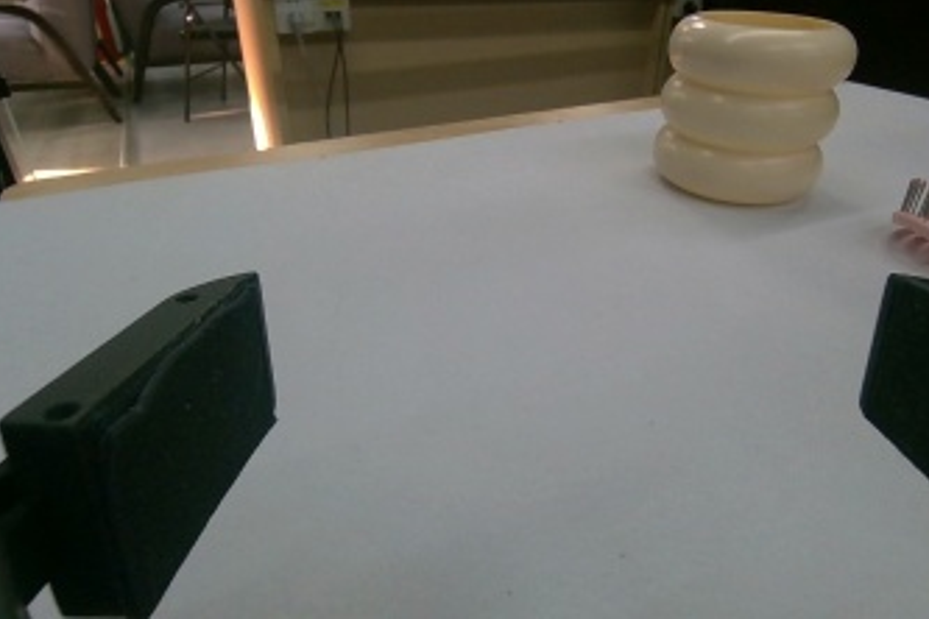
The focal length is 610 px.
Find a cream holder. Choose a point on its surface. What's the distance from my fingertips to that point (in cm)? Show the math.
Where the fingertips would meet: pixel (556, 295), depth ~ 11.2 cm
Cream holder: pixel (763, 62), depth ~ 31.9 cm
Ahead = object depth - fingertip depth = 31.9 - 11.2 = 20.7 cm
Right of the fingertips ~ 12.8 cm
Down from the fingertips ~ -12.0 cm
Total distance = sqrt(ahead**2 + right**2 + down**2) = sqrt(20.7**2 + 12.8**2 + (-12.0)**2) = 27.1 cm
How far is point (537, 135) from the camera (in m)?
0.48
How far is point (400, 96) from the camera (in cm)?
160.4
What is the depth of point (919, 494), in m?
0.18
